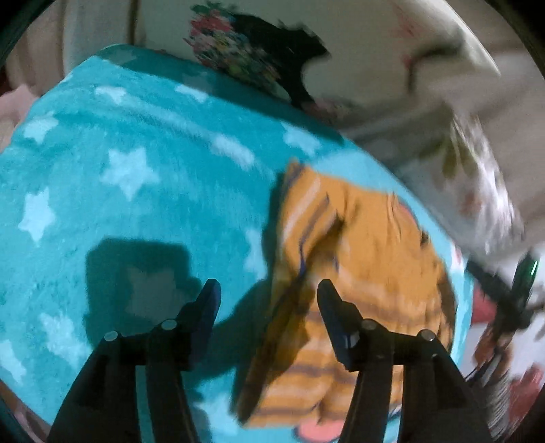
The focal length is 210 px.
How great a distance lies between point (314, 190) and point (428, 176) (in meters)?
0.288

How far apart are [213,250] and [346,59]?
228 millimetres

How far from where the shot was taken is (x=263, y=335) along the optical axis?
0.165m

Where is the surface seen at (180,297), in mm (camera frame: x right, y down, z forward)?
(-75, 61, 152)

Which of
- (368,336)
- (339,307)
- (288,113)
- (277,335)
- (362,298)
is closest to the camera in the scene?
(368,336)

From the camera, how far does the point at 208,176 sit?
0.630 feet

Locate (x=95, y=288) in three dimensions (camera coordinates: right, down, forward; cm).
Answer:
(-14.6, 5.3, 12.0)

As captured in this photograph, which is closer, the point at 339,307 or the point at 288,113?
the point at 339,307

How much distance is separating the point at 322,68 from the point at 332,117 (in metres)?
0.108

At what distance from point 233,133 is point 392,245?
0.254 m

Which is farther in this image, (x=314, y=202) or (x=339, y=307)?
(x=314, y=202)

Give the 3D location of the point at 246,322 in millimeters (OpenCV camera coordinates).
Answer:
(-23, 89, 168)

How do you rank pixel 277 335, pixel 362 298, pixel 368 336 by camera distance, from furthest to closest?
pixel 362 298, pixel 277 335, pixel 368 336

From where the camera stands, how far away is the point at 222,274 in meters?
0.172

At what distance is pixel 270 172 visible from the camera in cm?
22.3

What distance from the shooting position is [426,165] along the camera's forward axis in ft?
0.992

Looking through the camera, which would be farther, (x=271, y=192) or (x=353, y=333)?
(x=271, y=192)

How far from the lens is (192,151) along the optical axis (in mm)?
191

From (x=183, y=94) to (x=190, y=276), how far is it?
8.15 inches

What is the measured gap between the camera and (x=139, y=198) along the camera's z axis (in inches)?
6.22

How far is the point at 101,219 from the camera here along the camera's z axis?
137mm

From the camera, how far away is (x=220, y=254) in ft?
0.581

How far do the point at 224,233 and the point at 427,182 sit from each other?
38.9 cm
